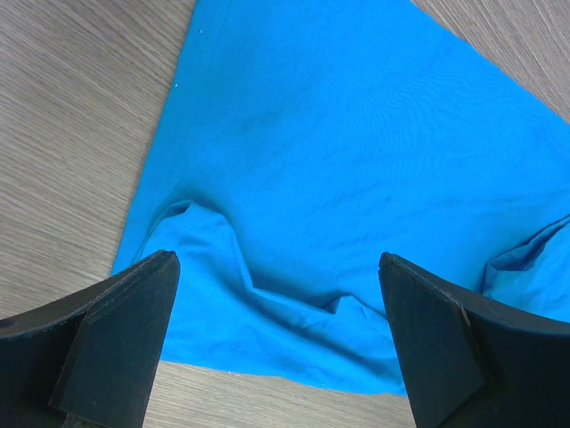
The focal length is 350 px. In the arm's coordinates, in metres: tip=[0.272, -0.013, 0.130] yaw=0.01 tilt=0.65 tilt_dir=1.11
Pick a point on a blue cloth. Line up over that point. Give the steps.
Blue cloth: at (333, 134)
Where the gripper would land: (227, 194)
Error right in the picture ≈ 0.081 m
Error up in the picture ≈ 0.041 m
Picture right, in the arm's axes = (cos(yaw), sin(yaw)) = (cos(0.01), sin(0.01)) = (1.000, 0.010)
Picture up, in the arm's axes = (-sin(yaw), cos(yaw)) = (-0.010, 1.000)
Move = error right × picture right + error up × picture up = 0.081 × (1.000, 0.010) + 0.041 × (-0.010, 1.000) = (0.081, 0.042) m
New position = tip + move = (0.272, -0.013) + (0.081, 0.042) = (0.353, 0.029) m
Distance to move = √(0.081² + 0.042²) = 0.091 m
Lined up before the move (within 0.02 m)? 0.091 ≥ 0.02, so no
